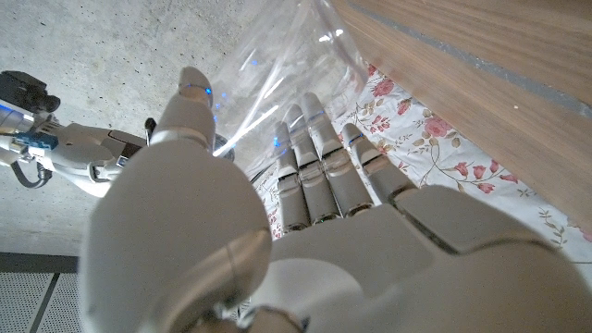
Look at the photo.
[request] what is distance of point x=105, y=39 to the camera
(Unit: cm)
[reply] 52.5 cm
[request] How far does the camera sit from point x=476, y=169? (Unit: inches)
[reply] 16.1 in
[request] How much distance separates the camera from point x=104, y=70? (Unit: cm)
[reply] 56.4 cm
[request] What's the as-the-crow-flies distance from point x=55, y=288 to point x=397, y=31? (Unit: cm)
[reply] 145.1 cm
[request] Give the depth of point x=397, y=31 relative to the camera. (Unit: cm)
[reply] 34.6 cm
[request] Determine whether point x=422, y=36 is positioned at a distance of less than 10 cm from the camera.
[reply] nope
